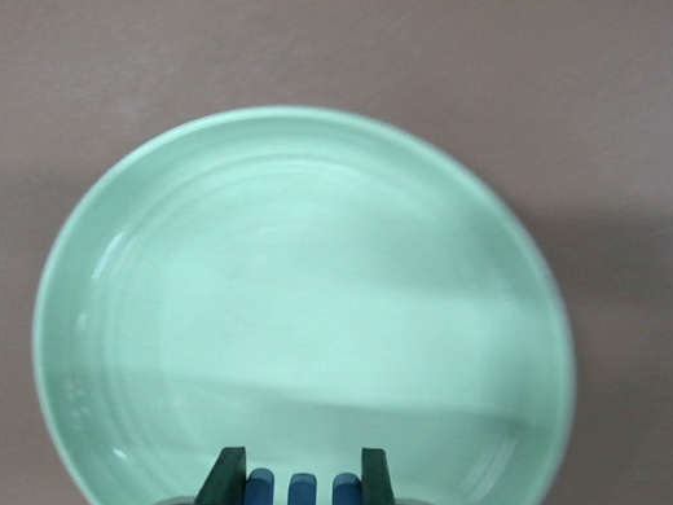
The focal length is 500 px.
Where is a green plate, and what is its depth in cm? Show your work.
Location: (303, 299)
Opposite edges: (61, 456), (534, 244)
Size in pixels = √((534 − 61)² + (456 − 244)²) = 518 px
True size ≈ 19.6 cm
Distance = focal length × true size / size in pixels = 500 × 19.6 / 518 = 18.9 cm
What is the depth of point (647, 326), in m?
0.19
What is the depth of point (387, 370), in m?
0.20
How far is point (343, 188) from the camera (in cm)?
18.3
